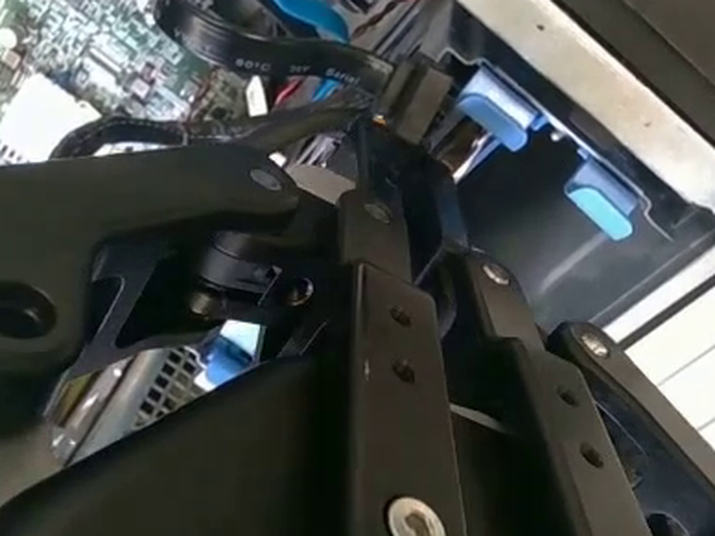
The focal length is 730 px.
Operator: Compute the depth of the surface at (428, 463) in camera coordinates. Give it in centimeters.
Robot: 7.6
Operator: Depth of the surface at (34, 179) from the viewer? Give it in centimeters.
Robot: 8.8
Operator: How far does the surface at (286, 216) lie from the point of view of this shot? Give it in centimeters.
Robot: 11.0
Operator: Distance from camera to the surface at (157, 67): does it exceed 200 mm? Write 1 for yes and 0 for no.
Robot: 1
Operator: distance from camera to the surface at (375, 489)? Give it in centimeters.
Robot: 7.0
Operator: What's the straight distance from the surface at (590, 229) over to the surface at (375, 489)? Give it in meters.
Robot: 0.146
